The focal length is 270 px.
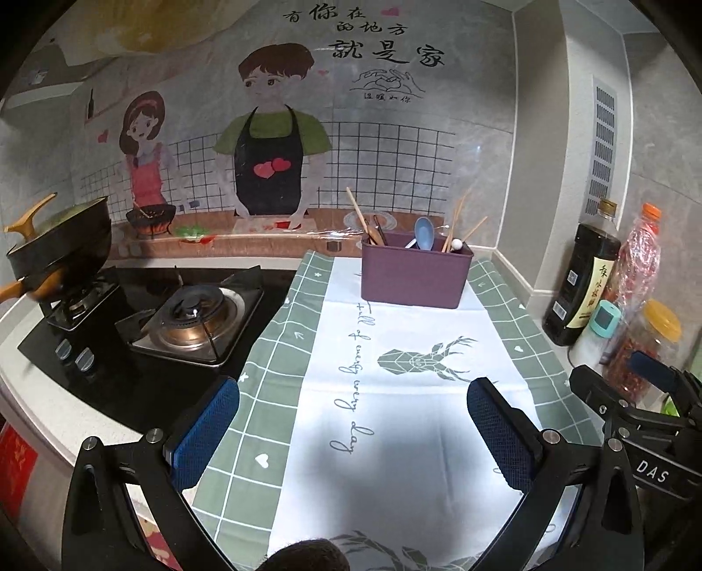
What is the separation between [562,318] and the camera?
364mm

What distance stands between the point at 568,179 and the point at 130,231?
1087 mm

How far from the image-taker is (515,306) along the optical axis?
446 mm

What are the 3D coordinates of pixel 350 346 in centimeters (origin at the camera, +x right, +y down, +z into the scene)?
(-0.2, 7.1, 38.1)

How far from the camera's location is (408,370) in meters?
0.343

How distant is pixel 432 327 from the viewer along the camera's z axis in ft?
1.379

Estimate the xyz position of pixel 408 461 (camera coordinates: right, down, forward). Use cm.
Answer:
(5.6, 16.6, 23.2)

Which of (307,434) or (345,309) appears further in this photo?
(345,309)

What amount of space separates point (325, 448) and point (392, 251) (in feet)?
0.991

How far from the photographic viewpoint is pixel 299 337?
14.66 inches

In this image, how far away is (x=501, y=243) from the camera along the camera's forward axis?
56.6cm

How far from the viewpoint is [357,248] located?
607mm

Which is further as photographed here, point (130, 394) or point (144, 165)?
point (144, 165)

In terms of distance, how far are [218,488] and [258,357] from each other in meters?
0.176

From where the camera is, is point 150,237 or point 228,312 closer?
point 228,312

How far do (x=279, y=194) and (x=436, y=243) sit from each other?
1.162 ft

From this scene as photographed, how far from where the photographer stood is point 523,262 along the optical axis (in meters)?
0.470

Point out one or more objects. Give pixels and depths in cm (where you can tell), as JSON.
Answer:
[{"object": "pan", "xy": [61, 241]}, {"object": "gas stove", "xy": [193, 316], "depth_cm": 36.9}, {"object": "purple box", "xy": [415, 276], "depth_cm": 44.1}, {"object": "blue spoon", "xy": [424, 233], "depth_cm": 46.3}, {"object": "cloth", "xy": [395, 439], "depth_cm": 25.3}]
